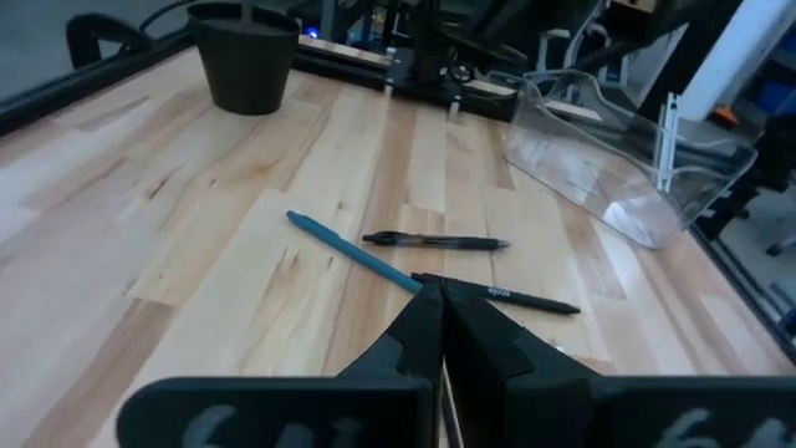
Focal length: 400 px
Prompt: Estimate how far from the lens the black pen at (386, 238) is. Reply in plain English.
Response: The picture puts the black pen at (386, 238) at a depth of 35.7 centimetres.

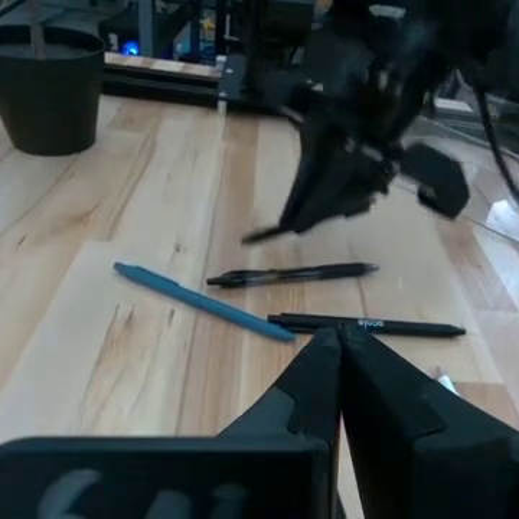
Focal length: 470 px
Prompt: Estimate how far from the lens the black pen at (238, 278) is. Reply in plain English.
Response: The picture puts the black pen at (238, 278) at a depth of 35.6 centimetres.

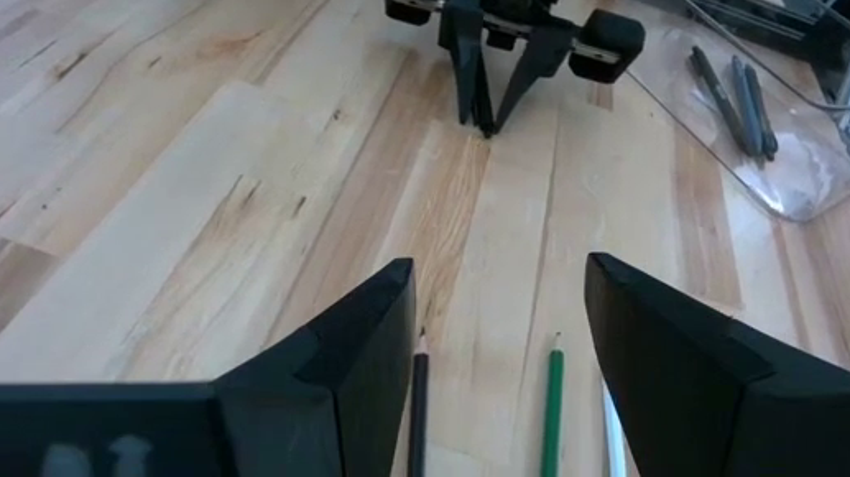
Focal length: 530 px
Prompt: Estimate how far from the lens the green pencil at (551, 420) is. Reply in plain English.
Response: The picture puts the green pencil at (551, 420) at a depth of 24.5 centimetres.

